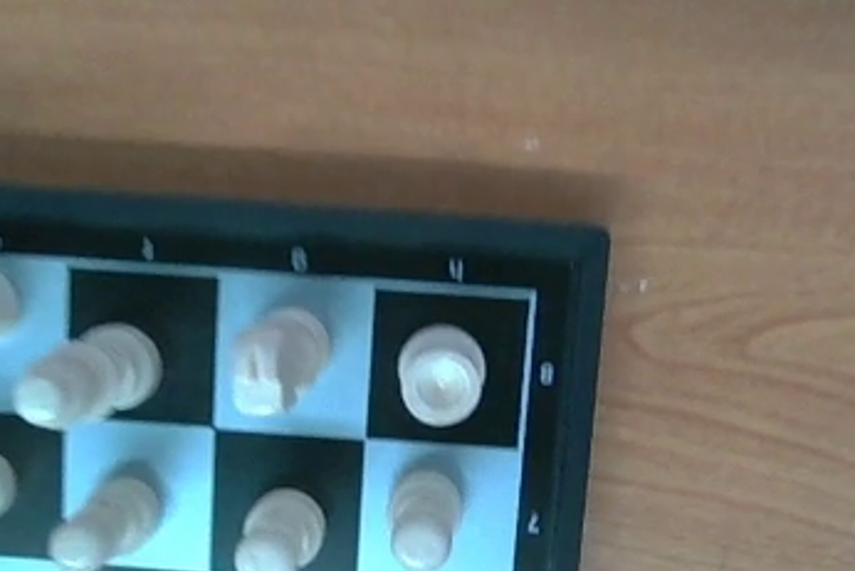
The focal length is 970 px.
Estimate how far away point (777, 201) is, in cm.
20.9
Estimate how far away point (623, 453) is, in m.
0.22
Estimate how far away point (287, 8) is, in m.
0.20
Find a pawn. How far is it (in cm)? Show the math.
Position in the image: (122, 515)
Endpoints: (85, 504), (129, 551)
Span in the image = sqrt((129 - 85)**2 + (551 - 504)**2) = 64 px
Real span ~ 1.3 cm
Distance = focal length * real span / span in the image = 970 * 1.3 / 64 = 19.7 cm
